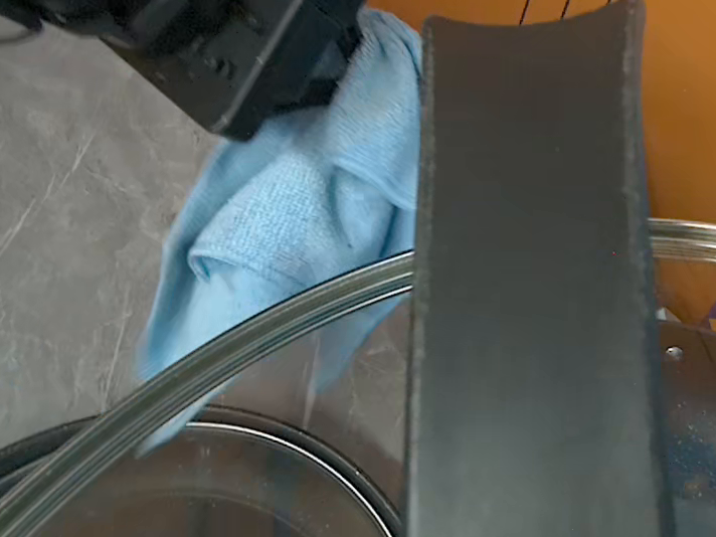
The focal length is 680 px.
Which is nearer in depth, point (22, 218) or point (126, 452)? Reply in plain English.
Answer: Point (126, 452) is closest.
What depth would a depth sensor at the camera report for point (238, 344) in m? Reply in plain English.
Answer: I'd estimate 0.214 m.
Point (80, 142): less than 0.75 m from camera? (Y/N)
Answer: Y
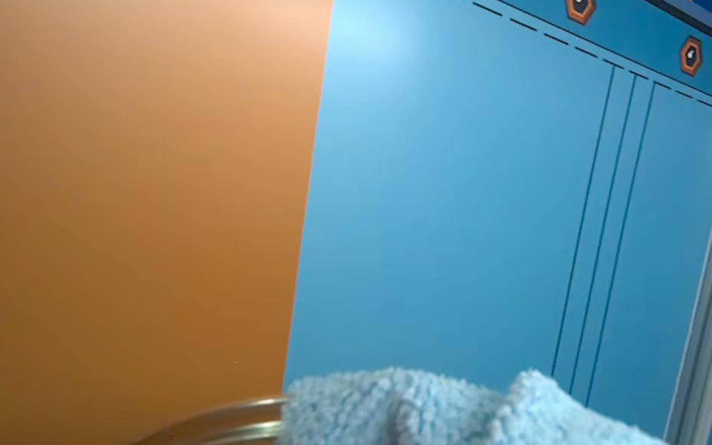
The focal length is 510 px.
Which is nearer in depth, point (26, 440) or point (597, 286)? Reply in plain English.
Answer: Point (26, 440) is closest.
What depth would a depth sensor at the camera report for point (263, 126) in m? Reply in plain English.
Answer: I'd estimate 0.445 m.
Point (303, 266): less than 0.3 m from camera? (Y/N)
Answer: N
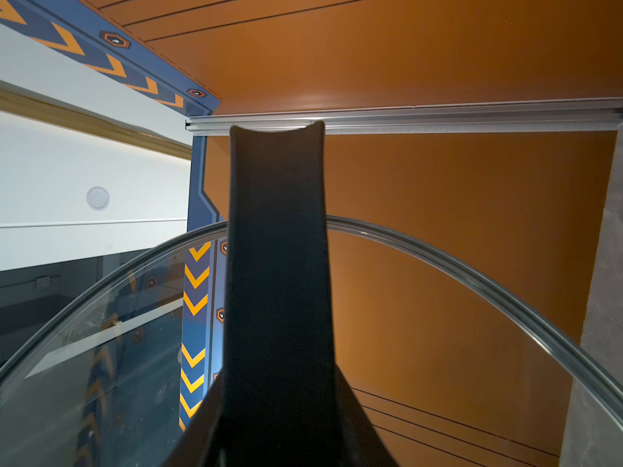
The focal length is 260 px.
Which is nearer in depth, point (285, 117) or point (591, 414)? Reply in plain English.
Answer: Point (591, 414) is closest.
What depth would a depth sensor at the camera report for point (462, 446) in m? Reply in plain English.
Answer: I'd estimate 0.645 m.
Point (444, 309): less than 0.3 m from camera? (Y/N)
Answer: N
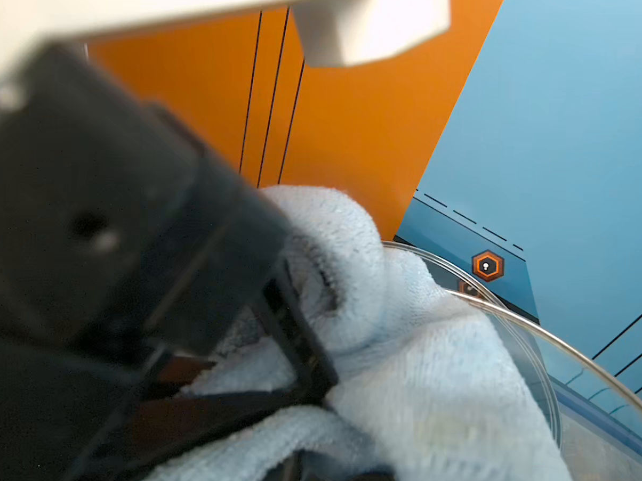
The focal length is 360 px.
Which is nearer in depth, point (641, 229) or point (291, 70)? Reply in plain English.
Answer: Point (641, 229) is closest.
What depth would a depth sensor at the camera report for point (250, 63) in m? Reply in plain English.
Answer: I'd estimate 0.530 m.
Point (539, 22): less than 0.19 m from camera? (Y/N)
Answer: N
